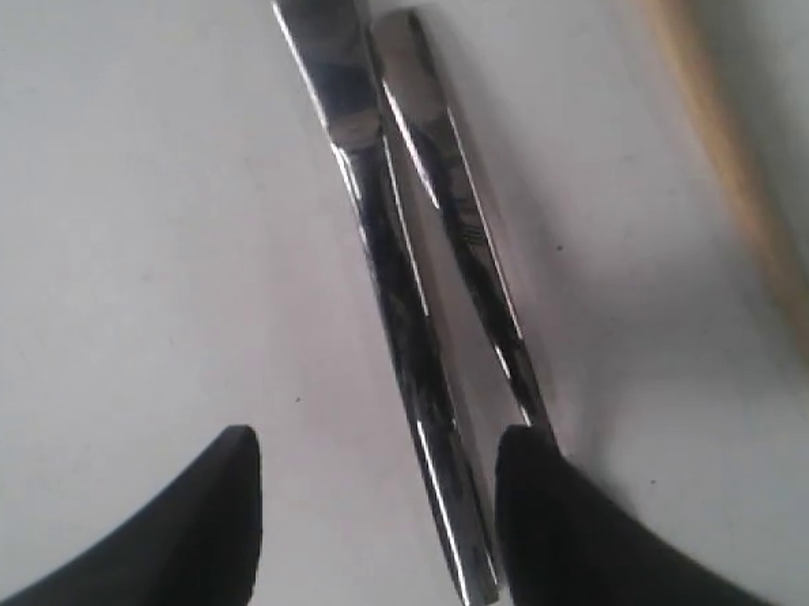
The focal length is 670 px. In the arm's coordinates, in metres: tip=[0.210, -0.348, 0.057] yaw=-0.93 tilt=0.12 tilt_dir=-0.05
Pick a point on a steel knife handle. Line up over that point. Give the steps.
Steel knife handle: pixel (394, 299)
Spot straight below the gripper: (371, 415)
Offset right in the picture ≈ 0.005 m
Offset up in the picture ≈ 0.025 m
Picture right, in the arm's axes = (cos(yaw), sin(yaw)) = (cos(-0.93), sin(-0.93)) = (0.598, -0.802)
Picture up, in the arm's axes = (-sin(yaw), cos(yaw)) = (0.802, 0.598)
Move = offset right × picture right + offset up × picture up = 0.005 × (0.598, -0.802) + 0.025 × (0.802, 0.598) = (0.023, 0.011) m
New position = tip + move = (0.210, -0.348) + (0.023, 0.011) = (0.233, -0.337) m
Distance to move = √(0.023² + 0.011²) = 0.025 m
Lined up to begin with (within 0.02 m)? 0.025 ≥ 0.02, so no
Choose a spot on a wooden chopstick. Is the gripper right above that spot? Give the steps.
Wooden chopstick: pixel (740, 177)
Spot straight below the gripper: (371, 415)
Offset right in the picture ≈ 0.072 m
Offset up in the picture ≈ 0.050 m
Picture right, in the arm's axes = (cos(yaw), sin(yaw)) = (cos(-0.93), sin(-0.93)) = (0.598, -0.802)
Picture up, in the arm's axes = (-sin(yaw), cos(yaw)) = (0.802, 0.598)
Move = offset right × picture right + offset up × picture up = 0.072 × (0.598, -0.802) + 0.050 × (0.802, 0.598) = (0.083, -0.028) m
New position = tip + move = (0.210, -0.348) + (0.083, -0.028) = (0.293, -0.376) m
Distance to move = √(0.083² + (-0.028)²) = 0.088 m
Lined up (within 0.02 m)? 0.088 ≥ 0.02, so no
